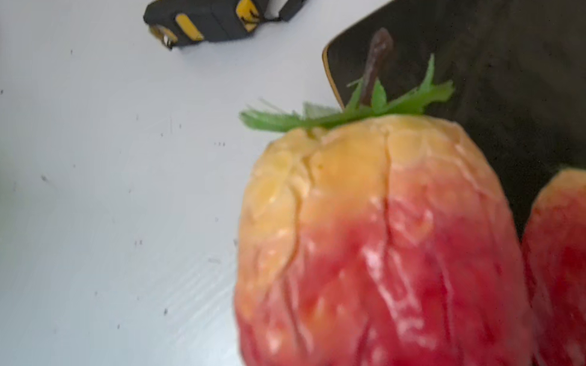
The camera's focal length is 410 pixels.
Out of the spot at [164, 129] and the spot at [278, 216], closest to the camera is the spot at [278, 216].
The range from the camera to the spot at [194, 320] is 8.9 inches.
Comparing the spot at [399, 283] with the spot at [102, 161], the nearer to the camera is the spot at [399, 283].
